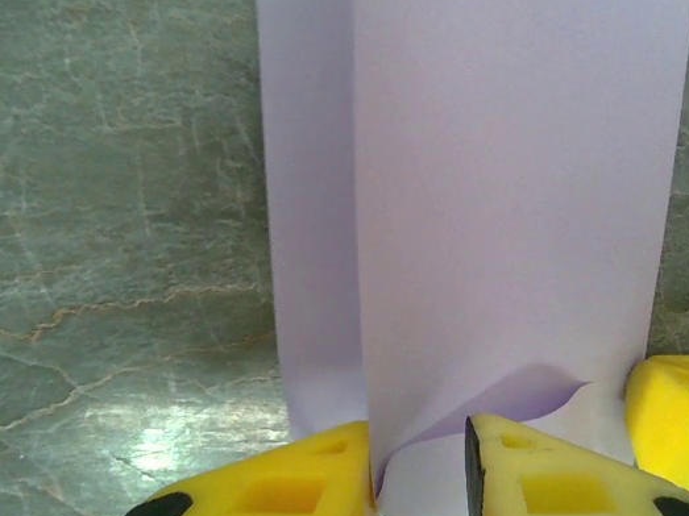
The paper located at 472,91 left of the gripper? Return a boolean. false
